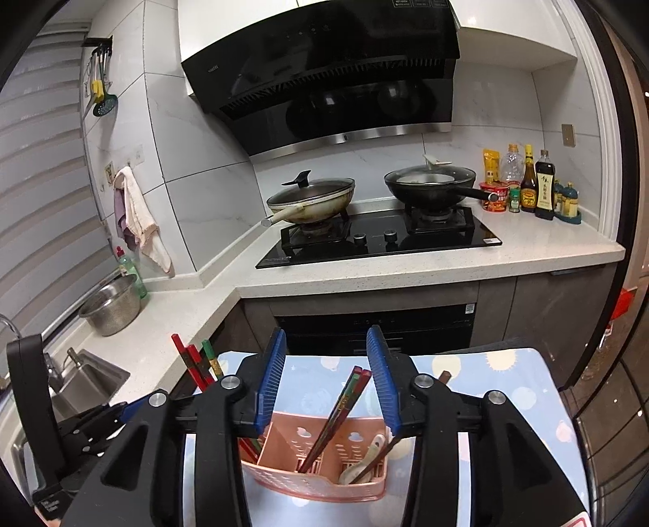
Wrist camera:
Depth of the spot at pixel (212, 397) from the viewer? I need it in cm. Approximately 7.1 cm.
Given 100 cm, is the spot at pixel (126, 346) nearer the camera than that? Yes.
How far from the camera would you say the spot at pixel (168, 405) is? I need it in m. Approximately 0.065 m.
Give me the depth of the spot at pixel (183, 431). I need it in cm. Approximately 6.6 cm.
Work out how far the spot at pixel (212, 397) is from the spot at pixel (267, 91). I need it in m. Approximately 0.920 m.
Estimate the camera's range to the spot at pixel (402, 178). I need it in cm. Approximately 74.8 cm.
